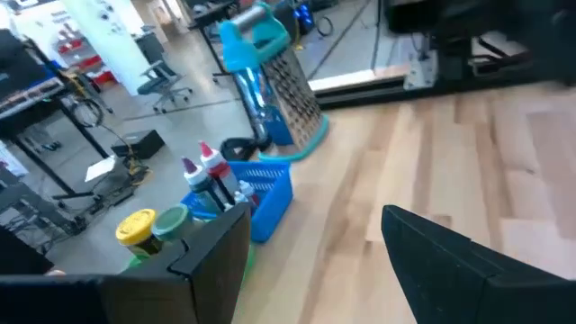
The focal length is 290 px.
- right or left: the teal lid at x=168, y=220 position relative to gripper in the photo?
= left
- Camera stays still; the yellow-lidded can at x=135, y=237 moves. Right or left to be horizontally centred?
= right
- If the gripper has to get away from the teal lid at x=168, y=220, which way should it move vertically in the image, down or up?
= up
